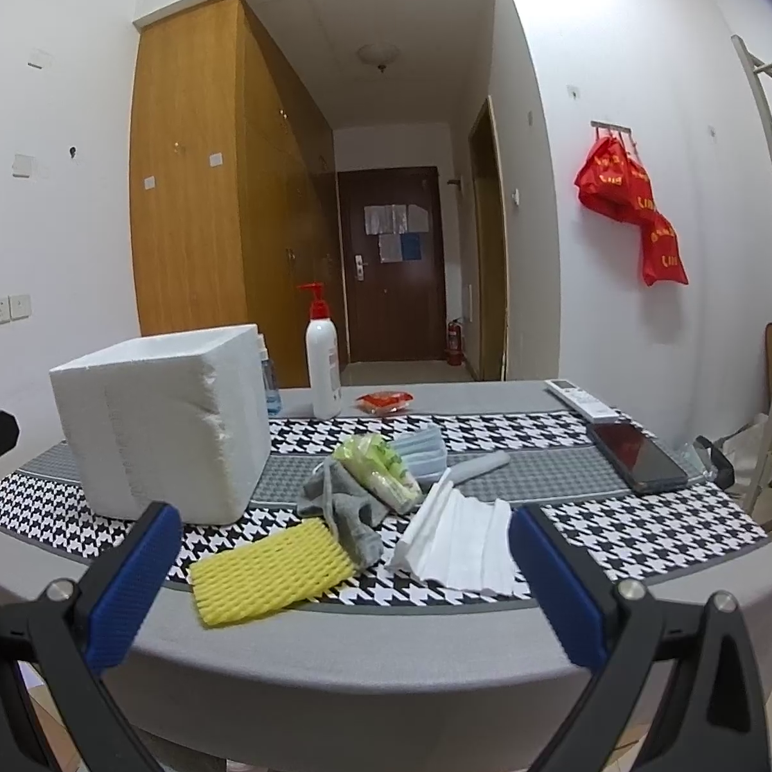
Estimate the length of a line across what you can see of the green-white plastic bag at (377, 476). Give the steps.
Real size ≈ 4.2 cm
Edges: (365, 489), (397, 456)
Apparent size = √((397 − 365)² + (489 − 456)²) = 46 px
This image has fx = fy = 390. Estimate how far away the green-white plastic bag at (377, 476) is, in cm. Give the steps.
Depth = focal length × real size / apparent size = 390 × 4.2 / 46 = 35.6 cm
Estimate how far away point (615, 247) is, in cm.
118.2
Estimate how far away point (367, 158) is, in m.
3.575
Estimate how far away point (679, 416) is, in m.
1.303
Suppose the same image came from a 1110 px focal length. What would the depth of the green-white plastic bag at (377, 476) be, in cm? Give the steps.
Depth = focal length × real size / apparent size = 1110 × 4.2 / 46 = 101.3 cm
